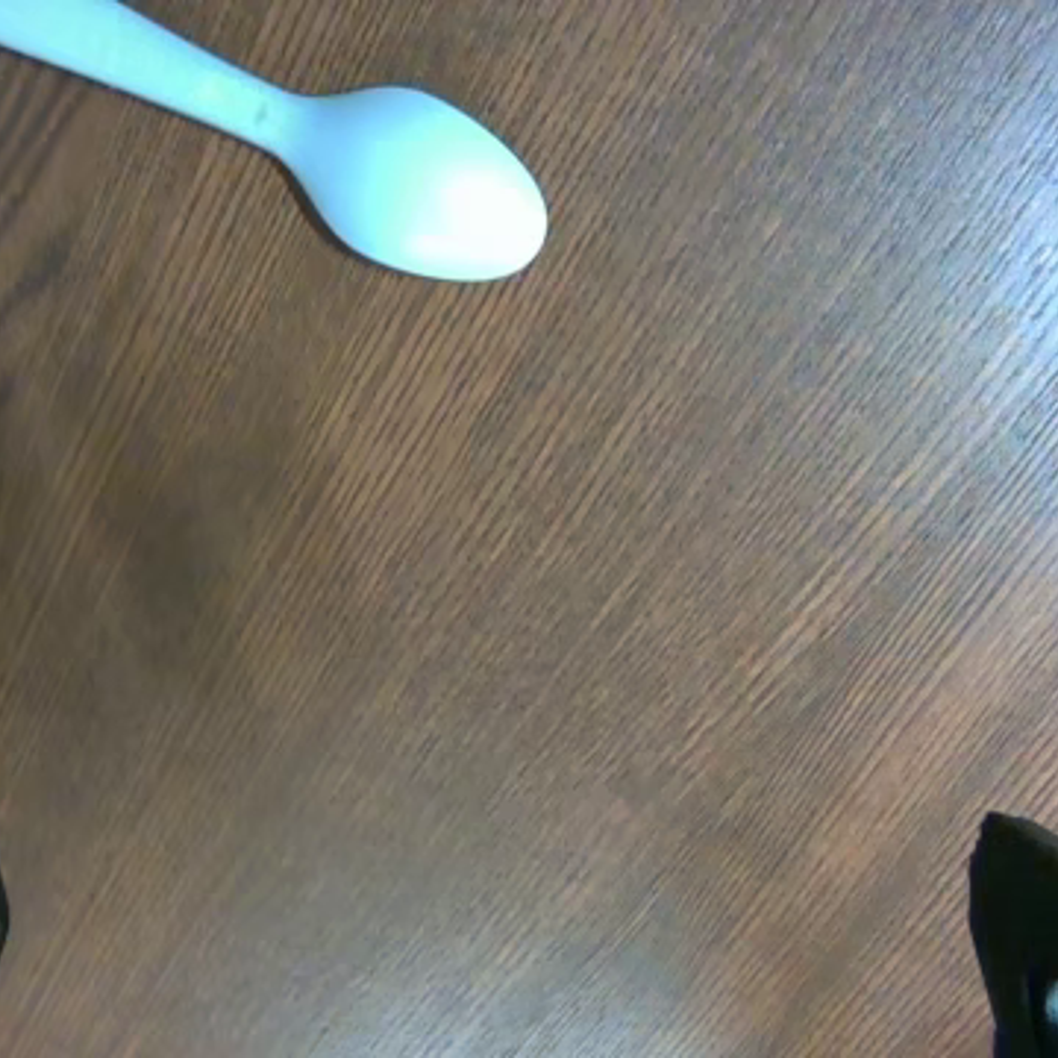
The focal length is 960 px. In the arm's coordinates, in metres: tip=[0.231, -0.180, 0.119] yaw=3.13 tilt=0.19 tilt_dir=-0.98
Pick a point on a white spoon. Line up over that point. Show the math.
White spoon: pixel (421, 189)
Going straight down, the gripper lands at: (527, 529)
Offset right in the image: about -0.022 m
Offset up in the image: about 0.073 m
Image right, in the arm's axes = (cos(yaw), sin(yaw)) = (cos(3.13), sin(3.13)) = (-1.000, 0.012)
Image up, in the arm's axes = (-sin(yaw), cos(yaw)) = (-0.012, -1.000)
Move = offset right * image right + offset up * image up = -0.022 * (-1.000, 0.012) + 0.073 * (-0.012, -1.000) = (0.021, -0.073) m
Goal = tip + move = (0.231, -0.180) + (0.021, -0.073) = (0.252, -0.253) m
Length of the move = sqrt(0.021^2 + (-0.073)^2) = 0.076 m
Lined up before moving (within 0.02 m)? 0.076 >= 0.02, so no
